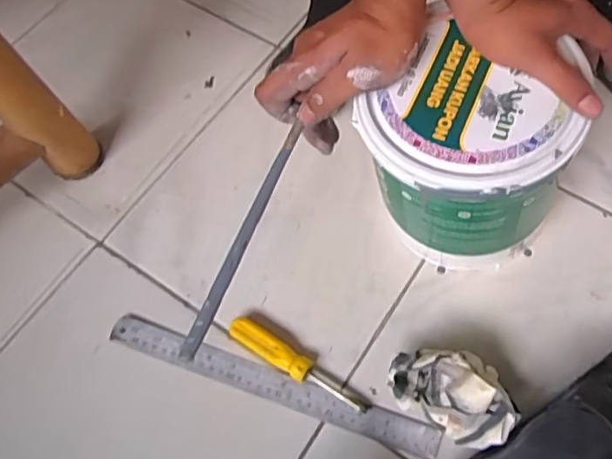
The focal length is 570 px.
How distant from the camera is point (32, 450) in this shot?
0.60m

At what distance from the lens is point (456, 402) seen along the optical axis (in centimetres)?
46.0

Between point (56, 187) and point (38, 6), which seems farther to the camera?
point (38, 6)

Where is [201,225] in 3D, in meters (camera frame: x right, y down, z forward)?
(-0.103, -0.008, 0.642)

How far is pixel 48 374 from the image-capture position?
0.62m

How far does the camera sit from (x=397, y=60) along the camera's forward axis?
398mm

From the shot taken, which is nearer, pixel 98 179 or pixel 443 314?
pixel 443 314

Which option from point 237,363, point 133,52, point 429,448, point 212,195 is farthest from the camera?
point 133,52

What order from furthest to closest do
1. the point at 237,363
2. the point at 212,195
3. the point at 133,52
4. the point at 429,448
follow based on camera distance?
the point at 133,52 → the point at 212,195 → the point at 237,363 → the point at 429,448

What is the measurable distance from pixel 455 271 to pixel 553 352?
119 mm

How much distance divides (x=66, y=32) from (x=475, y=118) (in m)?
0.60

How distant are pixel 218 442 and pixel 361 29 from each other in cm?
39.6

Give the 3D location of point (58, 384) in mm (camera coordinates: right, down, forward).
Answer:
(-222, 140, 621)

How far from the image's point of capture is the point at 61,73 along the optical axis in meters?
0.75

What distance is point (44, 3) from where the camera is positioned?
810mm

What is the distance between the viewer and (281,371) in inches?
22.05

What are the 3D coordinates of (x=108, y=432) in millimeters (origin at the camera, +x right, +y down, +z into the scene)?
(-172, 183, 604)

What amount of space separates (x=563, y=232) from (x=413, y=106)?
0.807ft

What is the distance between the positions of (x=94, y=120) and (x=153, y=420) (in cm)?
34.5

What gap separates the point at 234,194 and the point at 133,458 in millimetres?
263

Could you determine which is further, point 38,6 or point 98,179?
point 38,6

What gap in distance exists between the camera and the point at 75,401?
61.3 cm

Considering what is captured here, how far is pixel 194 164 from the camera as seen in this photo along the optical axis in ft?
2.20
